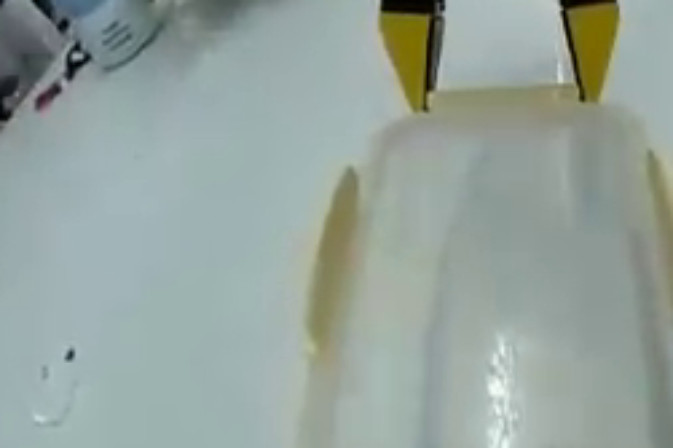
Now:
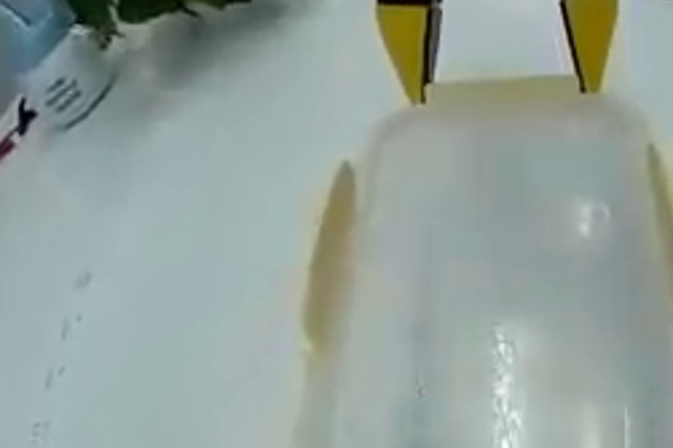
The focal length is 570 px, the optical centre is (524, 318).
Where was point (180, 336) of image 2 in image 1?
[229, 176]
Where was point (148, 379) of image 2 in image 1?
[199, 209]
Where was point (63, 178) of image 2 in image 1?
[115, 101]
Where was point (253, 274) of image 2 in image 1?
[292, 130]
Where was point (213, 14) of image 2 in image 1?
out of view
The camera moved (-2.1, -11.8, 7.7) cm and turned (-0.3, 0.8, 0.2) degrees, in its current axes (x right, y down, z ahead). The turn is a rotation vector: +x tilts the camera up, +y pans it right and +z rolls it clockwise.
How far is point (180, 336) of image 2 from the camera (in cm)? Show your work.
In image 1: (229, 176)
Lens distortion: too large to triangulate
Estimated depth ≈ 29.7 cm
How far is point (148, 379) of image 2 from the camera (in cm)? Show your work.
In image 1: (199, 209)
Lens distortion: too large to triangulate
Estimated depth ≈ 28.6 cm
